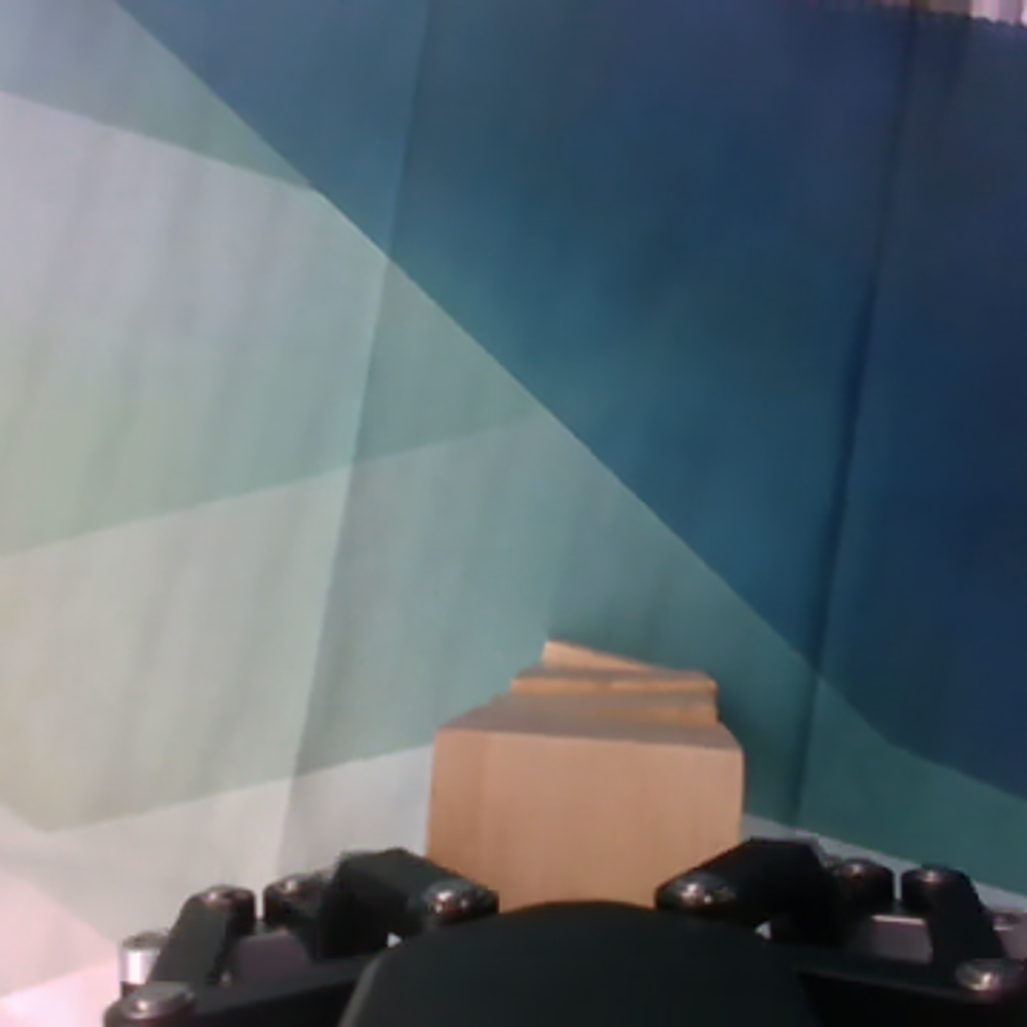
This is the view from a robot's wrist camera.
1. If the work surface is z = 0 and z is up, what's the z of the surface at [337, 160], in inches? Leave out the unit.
0.0
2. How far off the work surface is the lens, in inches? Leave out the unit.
21.3
